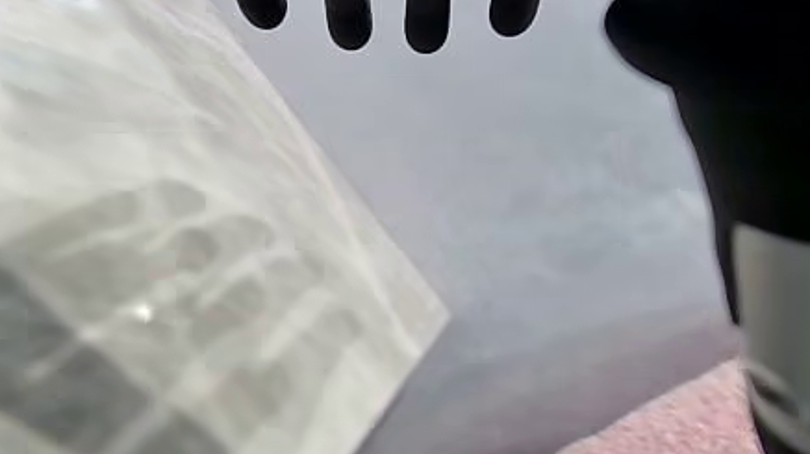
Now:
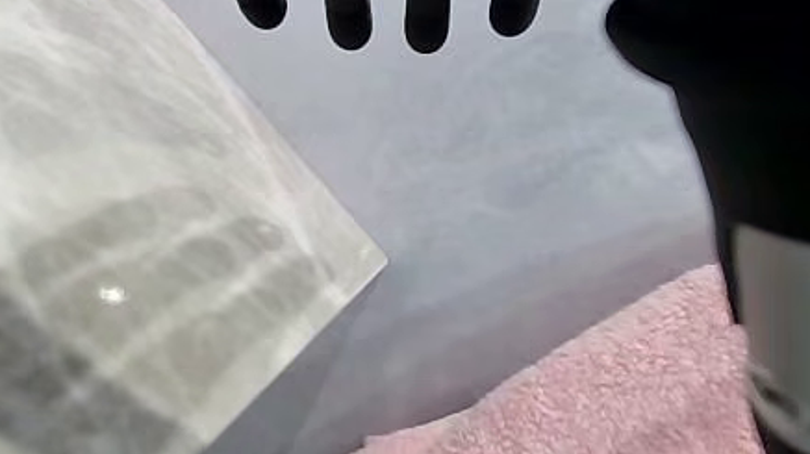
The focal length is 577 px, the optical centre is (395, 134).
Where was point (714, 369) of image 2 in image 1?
hidden
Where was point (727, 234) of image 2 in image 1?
on the gripper
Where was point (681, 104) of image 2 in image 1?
on the gripper
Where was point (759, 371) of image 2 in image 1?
on the gripper
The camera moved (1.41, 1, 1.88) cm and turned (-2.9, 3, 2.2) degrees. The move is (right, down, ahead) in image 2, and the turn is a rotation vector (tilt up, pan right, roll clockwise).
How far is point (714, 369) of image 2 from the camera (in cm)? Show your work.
Match in image 1: hidden, so can't triangulate
Depth ≈ 22.4 cm
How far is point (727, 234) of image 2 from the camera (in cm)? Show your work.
Match in image 1: it moves with the camera, so can't triangulate
Depth ≈ 6.9 cm
